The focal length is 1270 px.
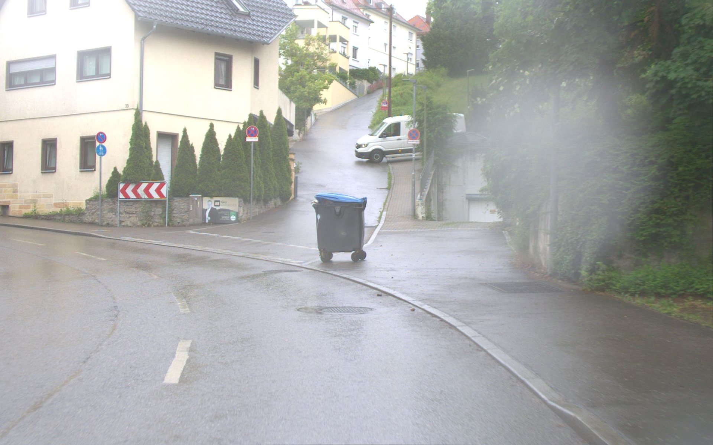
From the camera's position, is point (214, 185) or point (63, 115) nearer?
point (214, 185)

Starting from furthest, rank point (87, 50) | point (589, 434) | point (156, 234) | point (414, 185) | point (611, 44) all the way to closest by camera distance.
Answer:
point (414, 185), point (87, 50), point (156, 234), point (611, 44), point (589, 434)

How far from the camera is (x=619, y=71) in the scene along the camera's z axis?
1979cm

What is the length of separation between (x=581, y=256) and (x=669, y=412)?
36.9ft

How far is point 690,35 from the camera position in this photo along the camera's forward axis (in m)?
18.8

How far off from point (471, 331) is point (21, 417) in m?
6.42

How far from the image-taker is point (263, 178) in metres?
42.6

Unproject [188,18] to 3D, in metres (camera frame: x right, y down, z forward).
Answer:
(-5.90, -7.05, 45.29)

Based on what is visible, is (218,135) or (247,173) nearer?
(247,173)

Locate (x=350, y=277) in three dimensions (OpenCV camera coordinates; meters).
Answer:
(-0.07, 1.04, 22.41)

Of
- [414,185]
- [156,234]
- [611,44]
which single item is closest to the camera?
[611,44]

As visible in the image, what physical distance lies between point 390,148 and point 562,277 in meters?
46.4

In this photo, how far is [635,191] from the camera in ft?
61.4

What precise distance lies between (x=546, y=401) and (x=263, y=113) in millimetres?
34756

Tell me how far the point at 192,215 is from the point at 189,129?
4965mm

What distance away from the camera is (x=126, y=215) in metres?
43.1

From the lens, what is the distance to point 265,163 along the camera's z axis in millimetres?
43325

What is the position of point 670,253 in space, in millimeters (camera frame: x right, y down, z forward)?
(4646, 509, 18655)

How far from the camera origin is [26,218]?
160ft

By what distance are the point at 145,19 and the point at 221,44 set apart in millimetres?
3673

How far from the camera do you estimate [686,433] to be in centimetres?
791

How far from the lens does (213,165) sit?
138ft

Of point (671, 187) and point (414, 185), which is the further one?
point (414, 185)
